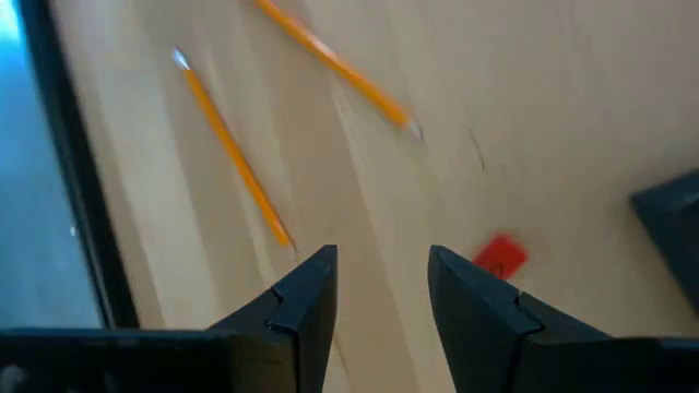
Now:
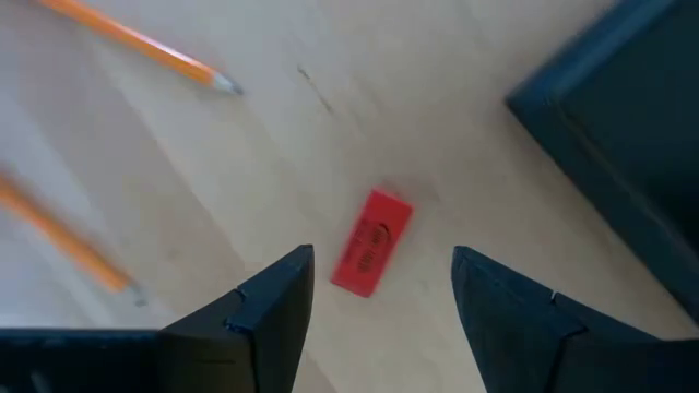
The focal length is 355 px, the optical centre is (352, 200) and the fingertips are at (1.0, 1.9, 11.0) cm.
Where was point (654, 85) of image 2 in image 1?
out of view
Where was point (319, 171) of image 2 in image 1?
[461, 209]
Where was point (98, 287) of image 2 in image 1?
[271, 240]
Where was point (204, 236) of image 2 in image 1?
[358, 226]
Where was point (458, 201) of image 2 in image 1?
[566, 262]
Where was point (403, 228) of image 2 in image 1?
[514, 269]
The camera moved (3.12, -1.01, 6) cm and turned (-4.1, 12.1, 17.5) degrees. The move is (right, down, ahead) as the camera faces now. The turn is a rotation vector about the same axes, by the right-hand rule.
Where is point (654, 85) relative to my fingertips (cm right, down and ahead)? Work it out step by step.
In image 1: out of view, so can't triangulate
Estimated depth ≈ 9.7 cm
Right of the camera = (x - centre x) * depth / focal length = (654 - 352) * 9.7 / 355 = 8.3 cm
Down from the camera = (y - centre y) * depth / focal length = (85 - 200) * 9.7 / 355 = -3.1 cm
From the fingertips = (right, down, depth) - fingertips = (8.3, -3.1, 9.7) - (1.0, 1.9, 11.0) = (7.3, -5.0, -1.3) cm
Would the fingertips close on that exact spot? no
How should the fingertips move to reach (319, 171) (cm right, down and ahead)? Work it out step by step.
In image 1: (461, 209)
Lens distortion: small
Corrected for the turn = (461, 209) rotated by (4.1, -12.1, -17.5) degrees = (378, 163)
Parallax in x = 378 - 319 = 59 px
Pixels from centre = 378 - 352 = 26 px
Depth = (focal length * move right - pixels from centre * move ahead) / parallax = (355 * 3.12 - 26 * 6) / 59 = (1107.6 - 156) / 59 = 951.6 / 59 = 16.1 cm
Right of the camera = (x - centre x) * depth / focal length = (319 - 352) * 16.1 / 355 = -1.5 cm
Down from the camera = (y - centre y) * depth / focal length = (171 - 200) * 16.1 / 355 = -1.3 cm
From the fingertips = (right, down, depth) - fingertips = (-1.5, -1.3, 16.1) - (1.0, 1.9, 11.0) = (-2.5, -3.2, 5.1) cm
Would the fingertips close on that exact spot? no
